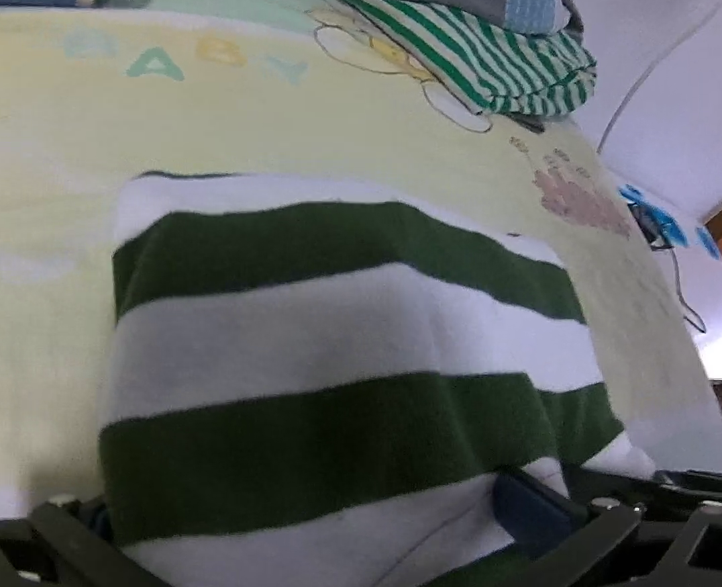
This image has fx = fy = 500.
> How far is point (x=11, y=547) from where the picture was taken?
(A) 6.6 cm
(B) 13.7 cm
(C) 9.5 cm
(A) 6.6 cm
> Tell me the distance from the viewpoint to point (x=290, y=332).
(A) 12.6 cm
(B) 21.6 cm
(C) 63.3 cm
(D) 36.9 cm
(A) 12.6 cm
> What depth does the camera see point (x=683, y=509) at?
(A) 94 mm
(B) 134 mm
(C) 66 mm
(B) 134 mm
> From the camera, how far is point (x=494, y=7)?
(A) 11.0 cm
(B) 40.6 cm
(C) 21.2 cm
(B) 40.6 cm
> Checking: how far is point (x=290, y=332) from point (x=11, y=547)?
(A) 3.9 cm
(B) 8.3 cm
(B) 8.3 cm
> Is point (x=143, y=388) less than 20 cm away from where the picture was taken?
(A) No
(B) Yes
(B) Yes
